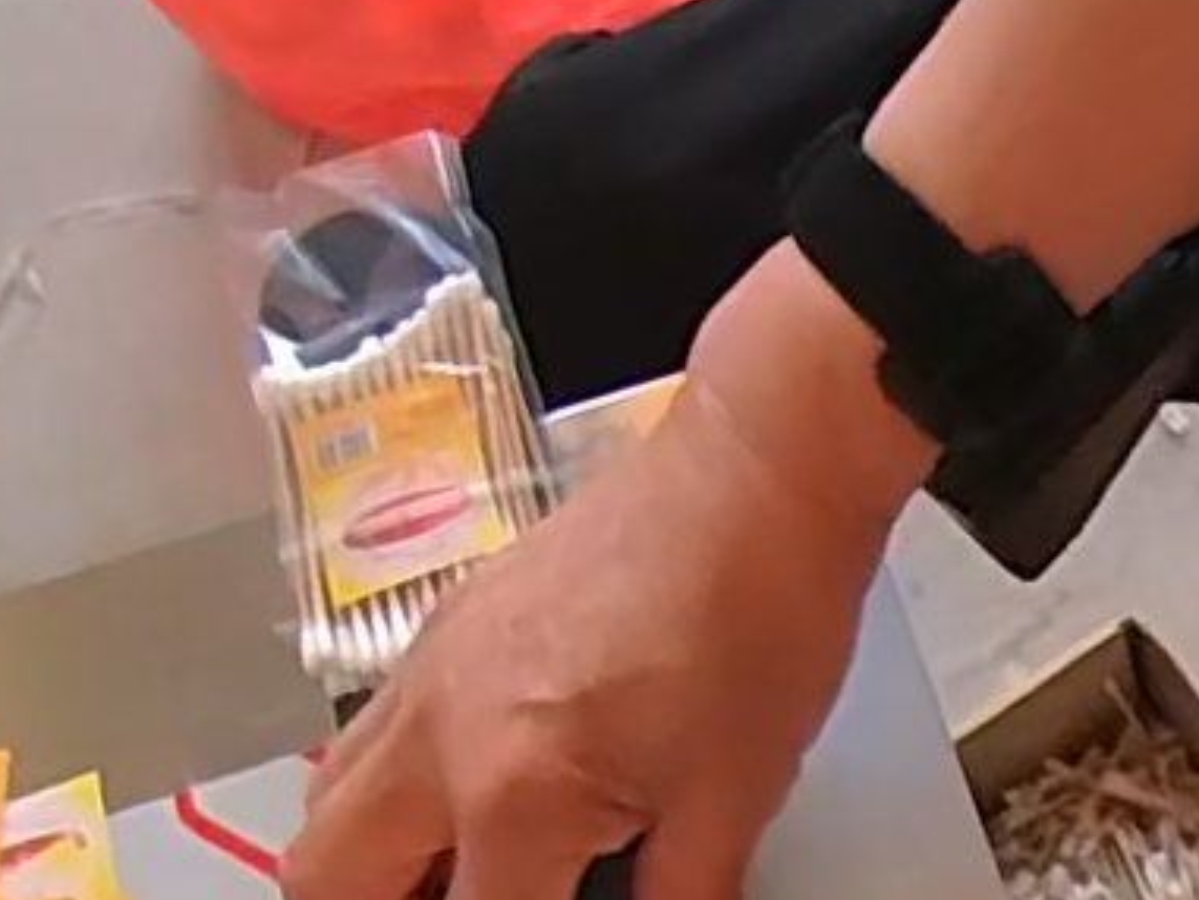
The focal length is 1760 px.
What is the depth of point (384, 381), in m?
0.405
